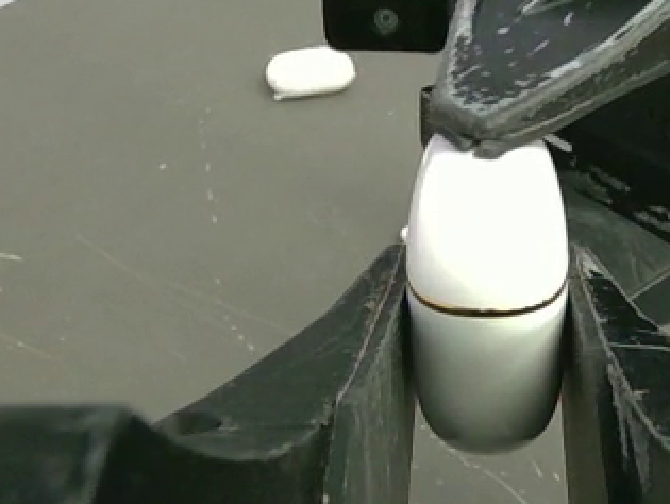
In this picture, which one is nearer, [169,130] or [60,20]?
[169,130]

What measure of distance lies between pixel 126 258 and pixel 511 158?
0.43m

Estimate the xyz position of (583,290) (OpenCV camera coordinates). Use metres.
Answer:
(0.035, 0.006, 0.116)

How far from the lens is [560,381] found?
118 mm

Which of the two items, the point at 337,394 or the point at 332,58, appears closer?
the point at 337,394

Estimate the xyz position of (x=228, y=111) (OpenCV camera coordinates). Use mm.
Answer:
(-77, -104, 628)

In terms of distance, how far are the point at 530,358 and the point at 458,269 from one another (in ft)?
0.05

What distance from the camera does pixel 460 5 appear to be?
141 millimetres

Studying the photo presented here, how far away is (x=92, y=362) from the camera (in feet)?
1.56

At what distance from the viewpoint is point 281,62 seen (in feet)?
2.10

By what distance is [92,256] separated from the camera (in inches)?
20.72

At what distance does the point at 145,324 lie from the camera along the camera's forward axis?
19.47 inches

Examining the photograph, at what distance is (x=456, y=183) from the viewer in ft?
0.38

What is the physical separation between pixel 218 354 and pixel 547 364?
0.38m

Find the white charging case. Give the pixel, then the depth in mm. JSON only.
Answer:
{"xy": [483, 234], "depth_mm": 109}

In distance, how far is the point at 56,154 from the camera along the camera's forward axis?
586mm

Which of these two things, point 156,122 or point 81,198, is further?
point 156,122
